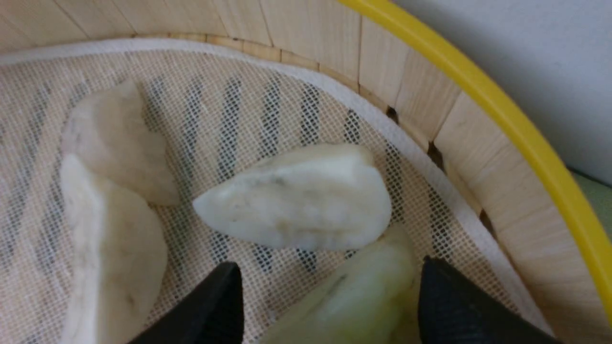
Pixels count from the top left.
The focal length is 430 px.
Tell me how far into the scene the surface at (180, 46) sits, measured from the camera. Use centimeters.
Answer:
around 15.2 centimeters
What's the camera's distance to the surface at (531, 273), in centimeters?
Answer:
around 11.9 centimeters
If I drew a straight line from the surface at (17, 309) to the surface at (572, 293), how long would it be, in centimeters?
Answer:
around 15.1 centimeters
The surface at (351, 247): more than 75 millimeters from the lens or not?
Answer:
yep
